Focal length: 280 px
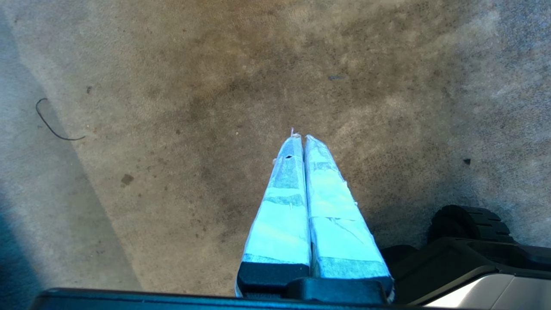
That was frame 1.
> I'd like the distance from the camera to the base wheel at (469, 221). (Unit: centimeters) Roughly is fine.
44 centimetres
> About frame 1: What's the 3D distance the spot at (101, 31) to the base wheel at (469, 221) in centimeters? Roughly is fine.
69 centimetres
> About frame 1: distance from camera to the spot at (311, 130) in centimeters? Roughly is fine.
51 centimetres
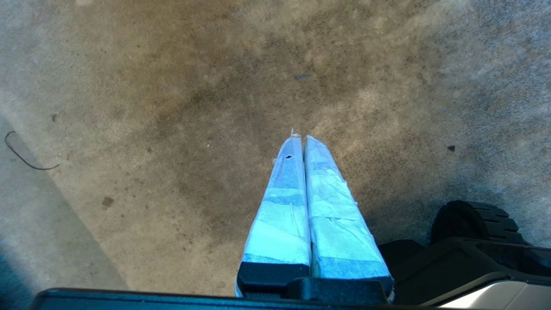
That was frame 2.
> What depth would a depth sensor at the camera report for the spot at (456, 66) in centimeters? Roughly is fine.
45 centimetres
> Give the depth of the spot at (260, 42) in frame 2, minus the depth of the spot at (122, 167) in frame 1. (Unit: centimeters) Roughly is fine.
-8 centimetres
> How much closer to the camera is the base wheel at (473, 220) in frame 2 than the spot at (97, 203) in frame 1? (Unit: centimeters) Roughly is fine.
11 centimetres
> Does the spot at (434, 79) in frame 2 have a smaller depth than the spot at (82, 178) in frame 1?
yes
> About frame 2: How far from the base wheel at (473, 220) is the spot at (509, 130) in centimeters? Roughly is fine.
18 centimetres
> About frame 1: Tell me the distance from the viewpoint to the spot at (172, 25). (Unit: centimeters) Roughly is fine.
48 centimetres
